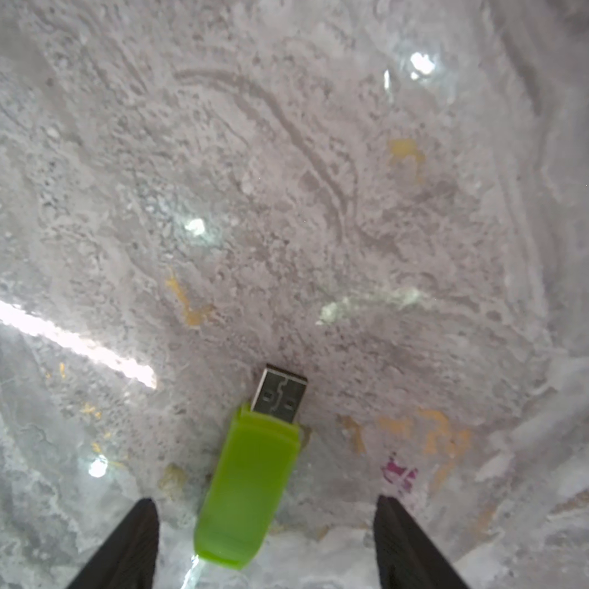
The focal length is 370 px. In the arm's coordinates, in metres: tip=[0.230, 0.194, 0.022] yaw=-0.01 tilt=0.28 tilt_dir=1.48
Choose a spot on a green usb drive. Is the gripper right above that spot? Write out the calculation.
Green usb drive: at (249, 487)
Going straight down, the gripper lands at: (264, 509)
Error right in the image ≈ -0.004 m
Error up in the image ≈ 0.006 m
Image right, in the arm's axes = (cos(yaw), sin(yaw)) = (cos(-0.01), sin(-0.01)) = (1.000, -0.010)
Image up, in the arm's axes = (-sin(yaw), cos(yaw)) = (0.010, 1.000)
Move = error right × image right + error up × image up = -0.004 × (1.000, -0.010) + 0.006 × (0.010, 1.000) = (-0.004, 0.006) m
Target = tip + move = (0.230, 0.194) + (-0.004, 0.006) = (0.226, 0.200) m
Length of the move = √((-0.004)² + 0.006²) = 0.007 m
Lined up (within 0.02 m)? 0.007 < 0.02, so yes
